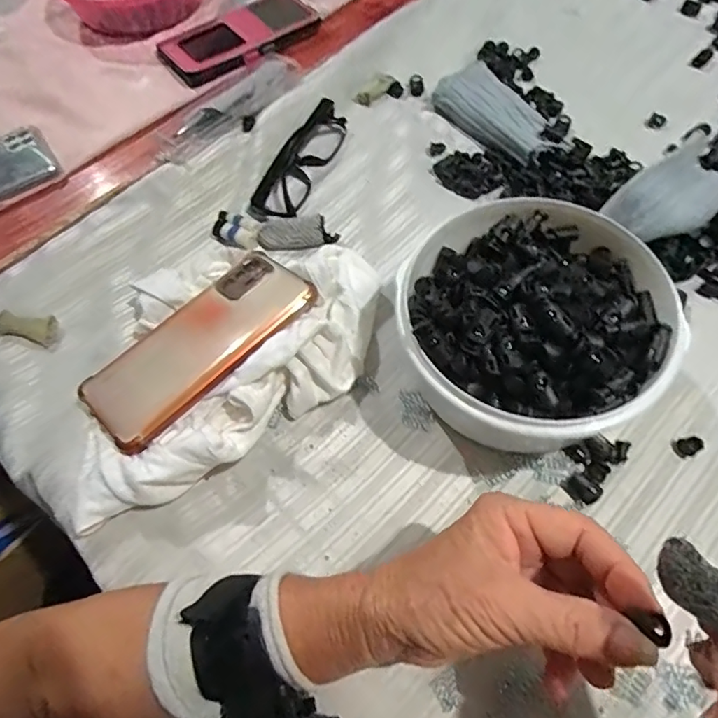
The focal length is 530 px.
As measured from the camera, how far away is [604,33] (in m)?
0.55

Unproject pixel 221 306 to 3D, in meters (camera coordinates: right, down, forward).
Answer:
(-0.096, -0.037, 0.368)

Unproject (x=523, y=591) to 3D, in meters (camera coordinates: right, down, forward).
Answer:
(0.067, 0.095, 0.215)

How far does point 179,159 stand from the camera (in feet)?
1.53

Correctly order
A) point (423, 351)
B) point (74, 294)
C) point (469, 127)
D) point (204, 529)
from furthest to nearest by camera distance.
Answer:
point (469, 127)
point (74, 294)
point (204, 529)
point (423, 351)

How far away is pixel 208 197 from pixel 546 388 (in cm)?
32.1

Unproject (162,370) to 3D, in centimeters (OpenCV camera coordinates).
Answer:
(-12.9, 0.8, 34.5)

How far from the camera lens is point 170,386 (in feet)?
1.11

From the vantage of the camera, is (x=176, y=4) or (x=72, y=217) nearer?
(x=72, y=217)

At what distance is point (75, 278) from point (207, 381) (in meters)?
0.18

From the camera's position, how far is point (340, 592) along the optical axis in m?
0.24

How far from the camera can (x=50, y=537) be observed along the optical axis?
68.0 cm

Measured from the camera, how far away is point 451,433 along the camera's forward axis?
1.142ft

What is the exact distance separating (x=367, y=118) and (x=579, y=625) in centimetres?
45.3

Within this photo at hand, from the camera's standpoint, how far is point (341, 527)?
0.32 meters

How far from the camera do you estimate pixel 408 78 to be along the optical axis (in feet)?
1.69

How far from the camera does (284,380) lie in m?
0.36

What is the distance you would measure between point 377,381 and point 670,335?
18.0cm

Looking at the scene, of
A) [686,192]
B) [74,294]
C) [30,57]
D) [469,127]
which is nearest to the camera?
[686,192]

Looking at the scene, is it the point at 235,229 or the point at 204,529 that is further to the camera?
the point at 235,229

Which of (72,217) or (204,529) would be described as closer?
(204,529)

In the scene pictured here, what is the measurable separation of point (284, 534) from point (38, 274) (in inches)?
11.55

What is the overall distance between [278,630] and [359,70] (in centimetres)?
50.5
